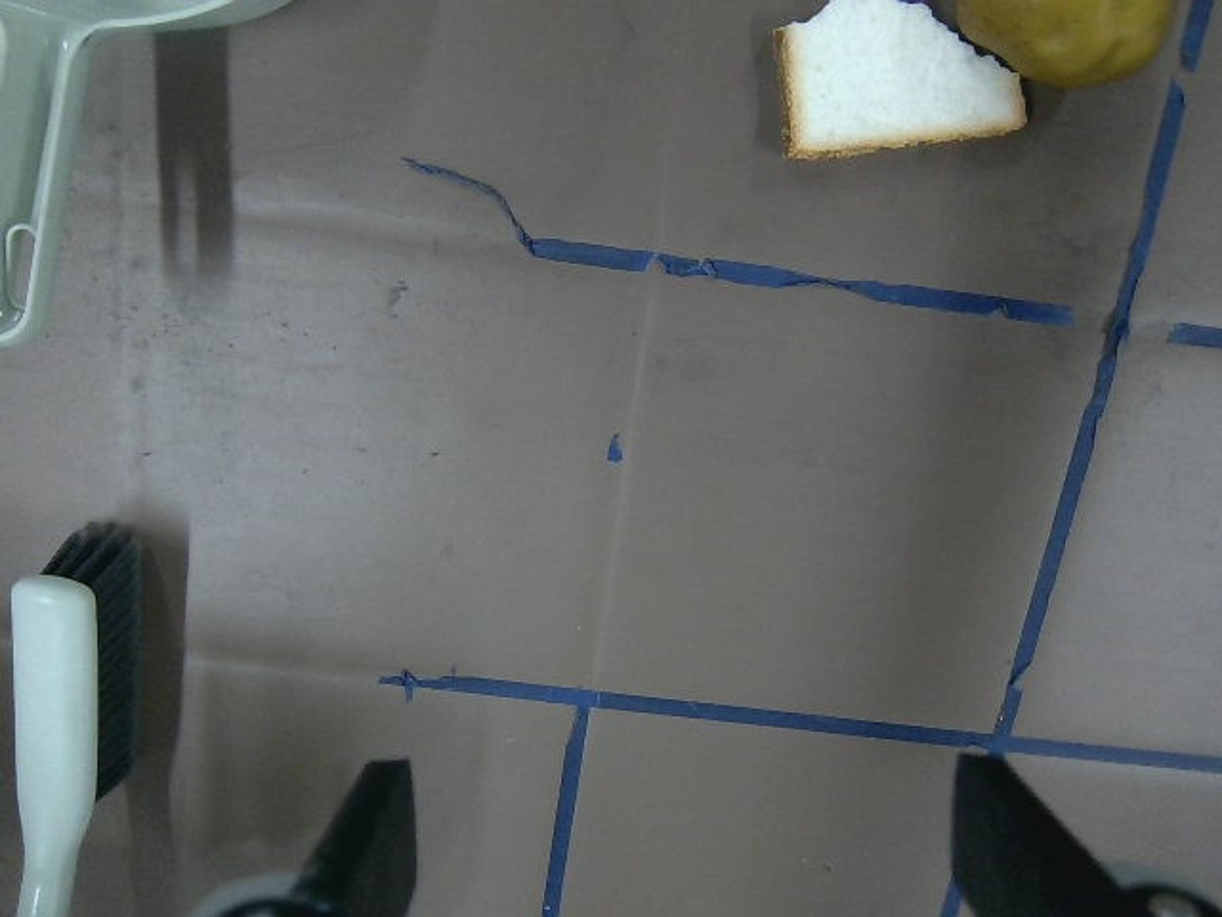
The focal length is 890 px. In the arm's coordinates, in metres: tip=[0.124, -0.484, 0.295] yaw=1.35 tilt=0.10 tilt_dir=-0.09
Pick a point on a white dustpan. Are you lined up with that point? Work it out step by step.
White dustpan: at (48, 37)
Spot straight below the gripper: (631, 450)
Error right in the picture ≈ -0.231 m
Error up in the picture ≈ 0.188 m
Picture right, in the arm's axes = (cos(yaw), sin(yaw)) = (cos(1.35), sin(1.35)) = (0.219, 0.976)
Picture up, in the arm's axes = (-sin(yaw), cos(yaw)) = (-0.976, 0.219)
Move = error right * picture right + error up * picture up = -0.231 * (0.219, 0.976) + 0.188 * (-0.976, 0.219) = (-0.234, -0.184) m
Target = tip + move = (0.124, -0.484) + (-0.234, -0.184) = (-0.110, -0.668) m
Distance to move = sqrt((-0.234)^2 + (-0.184)^2) = 0.298 m
Lined up (within 0.02 m)? 0.298 >= 0.02, so no
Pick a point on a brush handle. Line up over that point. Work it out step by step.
Brush handle: at (52, 610)
Spot straight below the gripper: (631, 450)
Error right in the picture ≈ -0.272 m
Error up in the picture ≈ -0.057 m
Picture right, in the arm's axes = (cos(yaw), sin(yaw)) = (cos(1.35), sin(1.35)) = (0.219, 0.976)
Picture up, in the arm's axes = (-sin(yaw), cos(yaw)) = (-0.976, 0.219)
Move = error right * picture right + error up * picture up = -0.272 * (0.219, 0.976) + (-0.057) * (-0.976, 0.219) = (-0.004, -0.278) m
Target = tip + move = (0.124, -0.484) + (-0.004, -0.278) = (0.120, -0.762) m
Distance to move = sqrt((-0.004)^2 + (-0.278)^2) = 0.278 m
Lined up before moving (within 0.02 m)? 0.278 >= 0.02, so no
